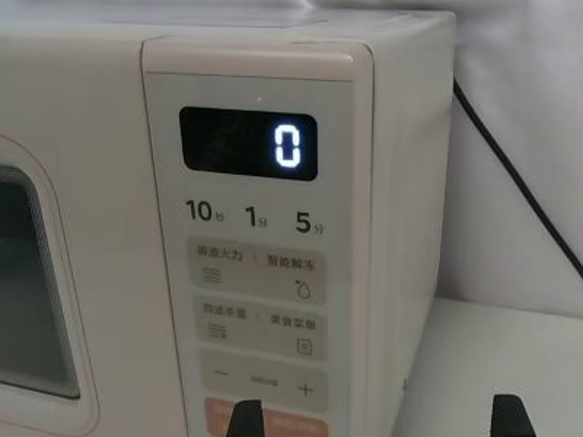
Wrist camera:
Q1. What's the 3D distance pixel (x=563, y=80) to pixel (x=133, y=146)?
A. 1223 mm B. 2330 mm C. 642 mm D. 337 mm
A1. D

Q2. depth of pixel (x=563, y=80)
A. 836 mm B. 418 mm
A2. B

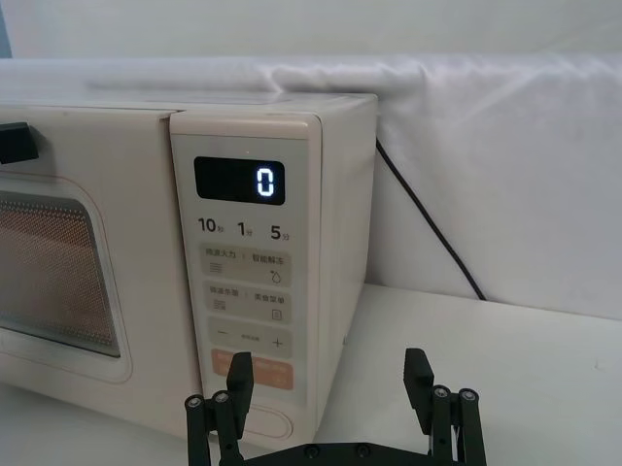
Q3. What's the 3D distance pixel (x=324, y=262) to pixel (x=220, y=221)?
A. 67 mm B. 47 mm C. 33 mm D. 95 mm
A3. A

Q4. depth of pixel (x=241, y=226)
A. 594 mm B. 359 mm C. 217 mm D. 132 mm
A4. C

